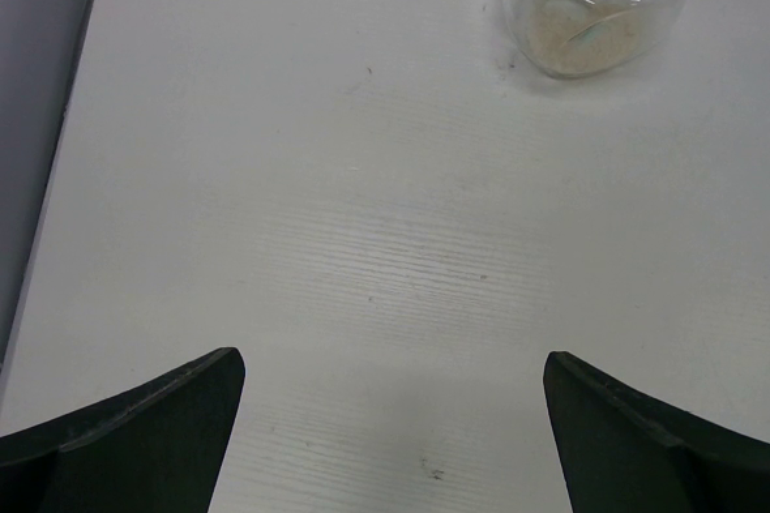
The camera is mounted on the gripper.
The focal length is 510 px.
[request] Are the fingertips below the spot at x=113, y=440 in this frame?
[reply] no
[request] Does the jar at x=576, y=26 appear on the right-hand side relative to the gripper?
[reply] yes
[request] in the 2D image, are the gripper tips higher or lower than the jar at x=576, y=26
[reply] lower
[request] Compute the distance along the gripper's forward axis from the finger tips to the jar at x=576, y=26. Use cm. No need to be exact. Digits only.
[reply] 21
